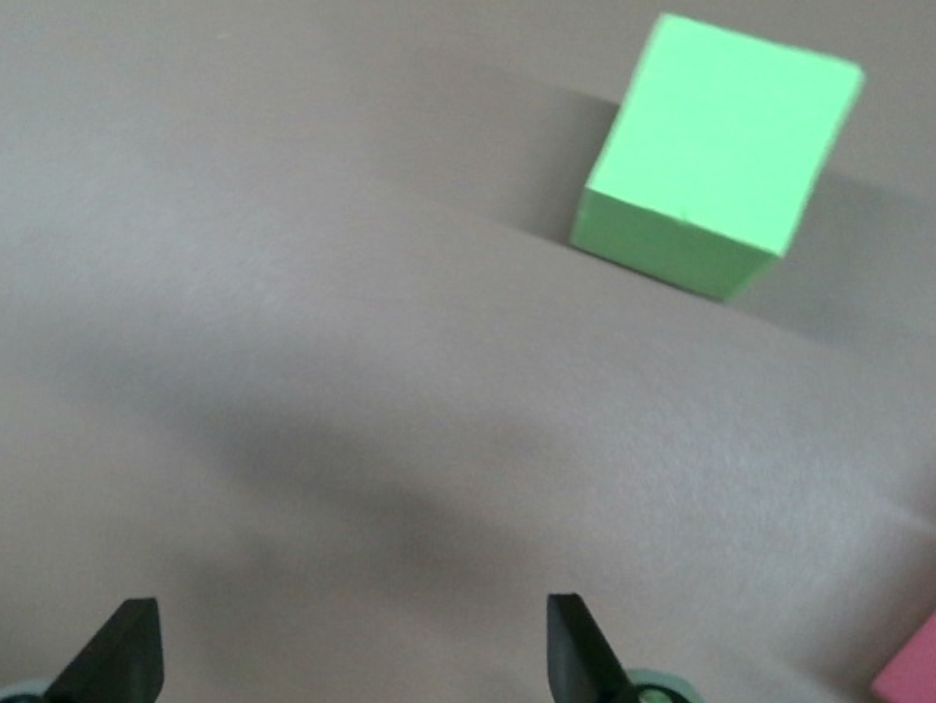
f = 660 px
For moving the green block seen at (730,117) to the pink block seen at (904,685), state the direction in the image: up or down.
(a) down
(b) up
(a)

Is the width of the green block seen at (730,117) under 4 inches?
(a) Yes
(b) No
(a)

which direction does the pink block seen at (904,685) need to be dragged to reach the green block seen at (730,117), right or left?
(a) left
(b) right
(a)

